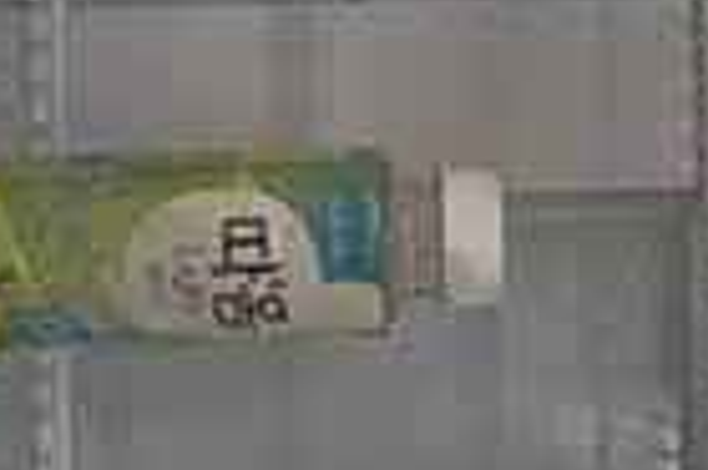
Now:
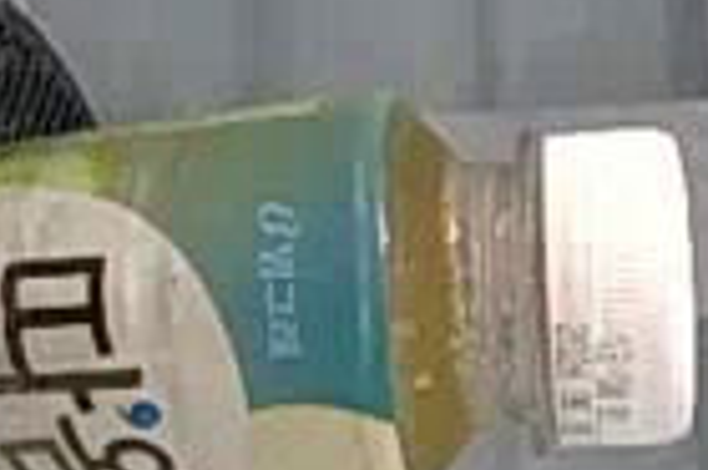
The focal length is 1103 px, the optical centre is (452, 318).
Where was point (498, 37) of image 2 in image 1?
out of view
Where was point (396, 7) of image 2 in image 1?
out of view
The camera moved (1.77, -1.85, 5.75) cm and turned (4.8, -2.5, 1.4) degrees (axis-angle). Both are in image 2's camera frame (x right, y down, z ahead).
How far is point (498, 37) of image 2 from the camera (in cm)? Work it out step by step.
Match in image 1: out of view, so can't triangulate
Depth by eye ≈ 43.7 cm
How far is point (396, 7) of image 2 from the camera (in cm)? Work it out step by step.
Match in image 1: out of view, so can't triangulate
Depth by eye ≈ 43.9 cm
